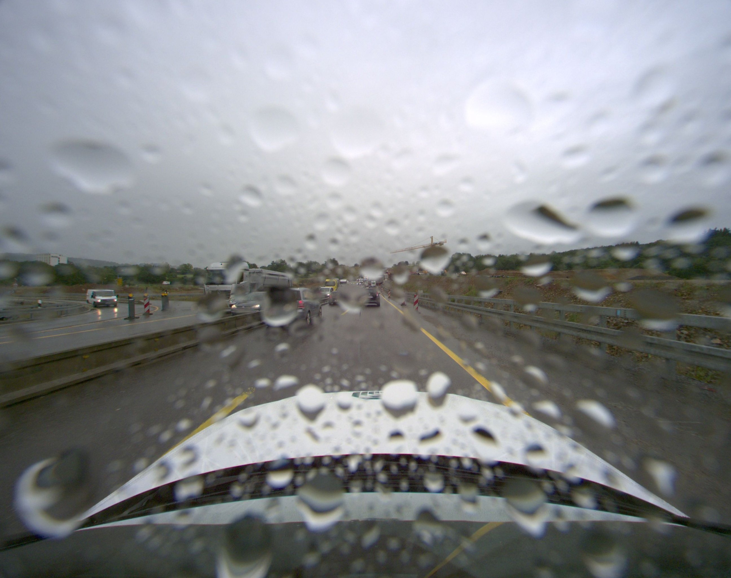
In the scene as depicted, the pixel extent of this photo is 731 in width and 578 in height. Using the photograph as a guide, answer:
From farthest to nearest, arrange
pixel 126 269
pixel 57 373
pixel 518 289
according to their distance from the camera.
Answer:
pixel 518 289
pixel 126 269
pixel 57 373

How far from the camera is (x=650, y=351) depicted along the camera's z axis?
15.2 feet

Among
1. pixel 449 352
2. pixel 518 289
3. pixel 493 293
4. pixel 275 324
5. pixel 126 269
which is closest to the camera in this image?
pixel 449 352

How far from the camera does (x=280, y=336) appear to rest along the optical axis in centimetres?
1027

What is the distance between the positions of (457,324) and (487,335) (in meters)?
2.54

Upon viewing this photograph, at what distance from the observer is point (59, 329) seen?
39.0 feet

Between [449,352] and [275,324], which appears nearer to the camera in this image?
[449,352]

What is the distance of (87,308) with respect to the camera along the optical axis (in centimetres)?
3026

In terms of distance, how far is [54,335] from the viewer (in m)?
9.94

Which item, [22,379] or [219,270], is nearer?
[22,379]

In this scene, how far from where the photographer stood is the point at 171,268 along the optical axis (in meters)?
19.4

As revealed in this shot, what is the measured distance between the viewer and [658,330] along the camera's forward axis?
8.34 m

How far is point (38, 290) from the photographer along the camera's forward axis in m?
78.1

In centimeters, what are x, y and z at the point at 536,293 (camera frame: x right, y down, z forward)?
(1204, 42, 1987)

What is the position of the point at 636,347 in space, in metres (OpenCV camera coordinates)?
(4.72, 1.06, 4.85)

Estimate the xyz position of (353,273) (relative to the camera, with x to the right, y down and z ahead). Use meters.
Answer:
(-1.45, -1.11, 23.05)

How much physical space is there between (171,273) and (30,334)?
30.7 feet

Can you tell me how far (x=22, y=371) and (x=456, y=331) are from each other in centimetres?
992

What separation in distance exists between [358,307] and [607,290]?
52.5ft

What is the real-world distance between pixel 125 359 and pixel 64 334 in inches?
334

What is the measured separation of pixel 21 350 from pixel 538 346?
45.8ft

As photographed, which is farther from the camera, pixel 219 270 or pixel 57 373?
pixel 219 270

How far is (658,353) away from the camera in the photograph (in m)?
4.49
